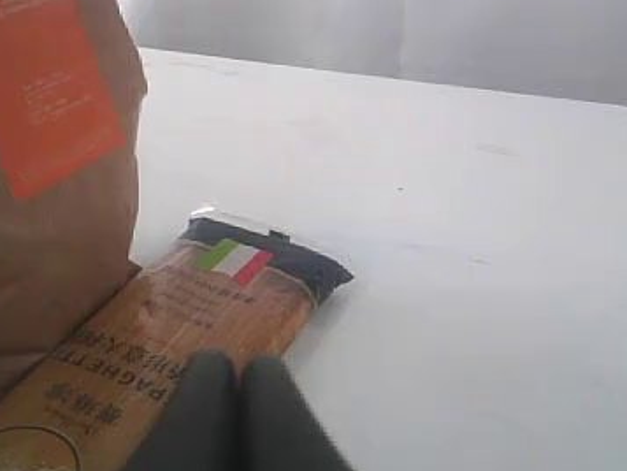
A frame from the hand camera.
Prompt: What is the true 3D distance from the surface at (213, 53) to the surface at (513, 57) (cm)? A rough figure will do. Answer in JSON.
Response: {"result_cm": 29}

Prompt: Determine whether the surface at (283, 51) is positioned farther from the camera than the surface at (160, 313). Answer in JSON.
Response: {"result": true}

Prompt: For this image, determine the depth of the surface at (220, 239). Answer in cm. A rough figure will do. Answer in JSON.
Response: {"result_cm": 45}

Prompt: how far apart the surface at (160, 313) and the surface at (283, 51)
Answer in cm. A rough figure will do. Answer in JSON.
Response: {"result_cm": 50}

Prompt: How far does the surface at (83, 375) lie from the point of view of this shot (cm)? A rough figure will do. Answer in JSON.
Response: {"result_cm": 34}

